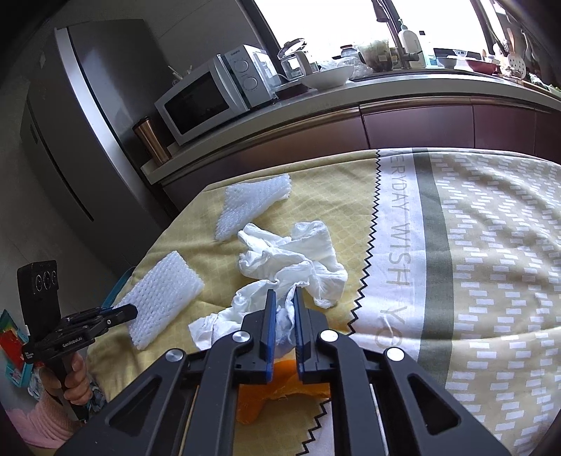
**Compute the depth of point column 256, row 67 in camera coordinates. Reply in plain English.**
The depth of point column 256, row 67 is 538 mm.

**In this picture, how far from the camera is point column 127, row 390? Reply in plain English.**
From the lens, point column 127, row 390 is about 44 mm away.

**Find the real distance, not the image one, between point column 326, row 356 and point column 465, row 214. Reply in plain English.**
Point column 326, row 356 and point column 465, row 214 sit about 189 mm from each other.

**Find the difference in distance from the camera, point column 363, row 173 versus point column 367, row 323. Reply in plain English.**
The distance from the camera to point column 363, row 173 exceeds that to point column 367, row 323 by 125 mm.

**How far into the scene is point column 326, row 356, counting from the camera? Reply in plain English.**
The estimated depth of point column 326, row 356 from the camera is 71 mm.

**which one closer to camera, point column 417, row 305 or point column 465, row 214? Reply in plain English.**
Between point column 417, row 305 and point column 465, row 214, the lens is nearest to point column 417, row 305.

